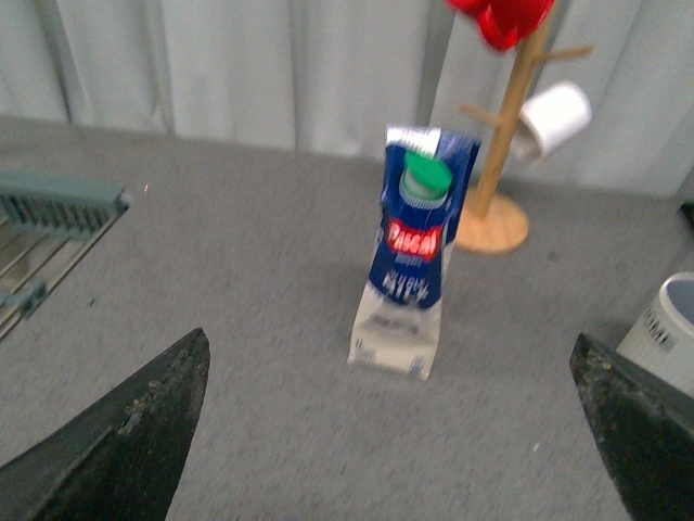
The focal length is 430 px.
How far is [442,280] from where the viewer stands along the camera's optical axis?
30.8cm

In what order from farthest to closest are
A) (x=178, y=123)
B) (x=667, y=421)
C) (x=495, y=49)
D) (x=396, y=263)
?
(x=178, y=123)
(x=495, y=49)
(x=396, y=263)
(x=667, y=421)

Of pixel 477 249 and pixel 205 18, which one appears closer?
pixel 477 249

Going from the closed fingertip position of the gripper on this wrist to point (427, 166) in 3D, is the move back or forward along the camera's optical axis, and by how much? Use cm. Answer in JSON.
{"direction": "forward", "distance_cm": 17.1}

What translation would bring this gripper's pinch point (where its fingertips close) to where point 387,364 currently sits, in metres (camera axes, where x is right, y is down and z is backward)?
(0.026, 0.067, -0.284)

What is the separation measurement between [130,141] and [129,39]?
148mm

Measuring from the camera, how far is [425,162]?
0.275m

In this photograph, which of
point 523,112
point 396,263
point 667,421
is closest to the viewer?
point 667,421

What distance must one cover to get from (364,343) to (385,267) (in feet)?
0.339

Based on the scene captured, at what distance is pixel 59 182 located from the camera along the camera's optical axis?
1.899 feet

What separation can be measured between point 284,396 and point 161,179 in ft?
1.303

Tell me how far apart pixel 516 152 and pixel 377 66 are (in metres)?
0.223

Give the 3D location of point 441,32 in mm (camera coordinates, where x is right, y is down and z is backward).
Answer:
(124, -307, -561)

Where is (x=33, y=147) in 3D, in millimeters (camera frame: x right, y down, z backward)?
(-483, -186, -662)

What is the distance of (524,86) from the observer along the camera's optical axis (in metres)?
0.438

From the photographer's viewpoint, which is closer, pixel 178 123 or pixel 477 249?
pixel 477 249

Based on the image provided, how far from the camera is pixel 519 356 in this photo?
412 mm

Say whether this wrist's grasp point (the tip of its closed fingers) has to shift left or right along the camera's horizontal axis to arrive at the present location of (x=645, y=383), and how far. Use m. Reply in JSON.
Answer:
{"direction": "right", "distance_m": 0.046}

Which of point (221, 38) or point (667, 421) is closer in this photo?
point (667, 421)

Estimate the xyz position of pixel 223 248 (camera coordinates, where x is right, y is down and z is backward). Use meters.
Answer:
(-0.144, -0.023, -0.508)

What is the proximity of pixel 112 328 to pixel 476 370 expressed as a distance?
0.347 m

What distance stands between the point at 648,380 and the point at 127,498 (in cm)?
9.5

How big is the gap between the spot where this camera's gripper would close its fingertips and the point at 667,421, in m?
0.053

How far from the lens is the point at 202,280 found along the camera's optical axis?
46.6 cm

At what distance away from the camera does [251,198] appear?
0.587 meters

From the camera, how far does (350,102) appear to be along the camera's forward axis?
635mm

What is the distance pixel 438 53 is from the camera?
1.901 feet
